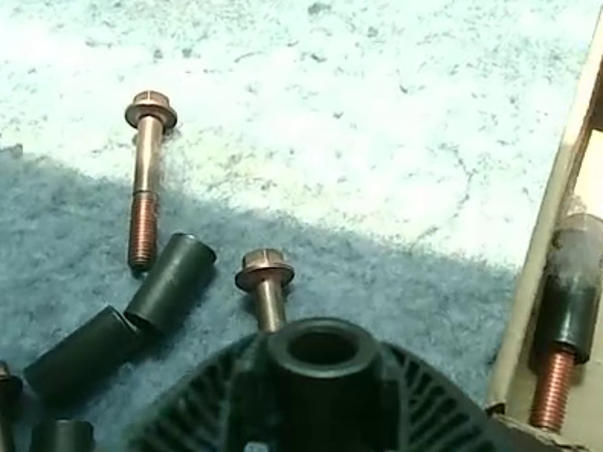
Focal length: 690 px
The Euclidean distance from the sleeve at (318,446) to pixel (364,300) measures 12.6 centimeters.
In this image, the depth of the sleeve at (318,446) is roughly 11.6 centimeters.
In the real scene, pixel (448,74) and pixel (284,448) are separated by 20.9 centimeters, point to point.
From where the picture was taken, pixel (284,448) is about 11.9 centimeters away.
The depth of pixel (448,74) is 28.9 centimeters.
